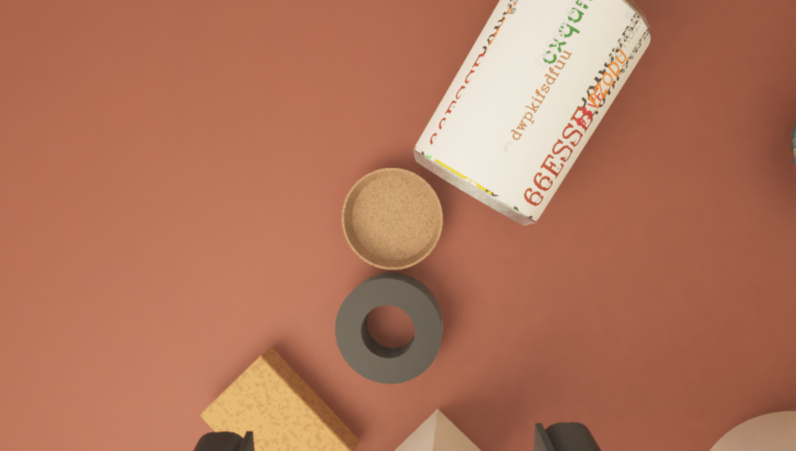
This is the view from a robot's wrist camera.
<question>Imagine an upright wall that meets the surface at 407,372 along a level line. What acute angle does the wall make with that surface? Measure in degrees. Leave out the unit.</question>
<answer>90</answer>
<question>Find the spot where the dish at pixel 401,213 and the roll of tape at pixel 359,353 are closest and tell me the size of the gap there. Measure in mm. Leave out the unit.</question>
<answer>4</answer>
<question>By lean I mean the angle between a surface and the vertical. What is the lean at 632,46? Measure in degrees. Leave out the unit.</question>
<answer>40</answer>
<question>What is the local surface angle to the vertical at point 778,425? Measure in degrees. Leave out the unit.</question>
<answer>6</answer>
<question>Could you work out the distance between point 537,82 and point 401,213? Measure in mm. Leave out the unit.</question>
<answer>118</answer>
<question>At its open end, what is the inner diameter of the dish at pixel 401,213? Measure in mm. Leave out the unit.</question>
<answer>57</answer>
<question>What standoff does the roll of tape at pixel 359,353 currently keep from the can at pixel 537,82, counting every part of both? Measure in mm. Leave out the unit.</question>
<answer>63</answer>
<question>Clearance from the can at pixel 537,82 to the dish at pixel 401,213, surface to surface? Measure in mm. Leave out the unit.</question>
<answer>8</answer>
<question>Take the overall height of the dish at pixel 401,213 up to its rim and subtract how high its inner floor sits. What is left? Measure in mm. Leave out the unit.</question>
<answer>10</answer>
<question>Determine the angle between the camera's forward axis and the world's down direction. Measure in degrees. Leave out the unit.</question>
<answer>9</answer>
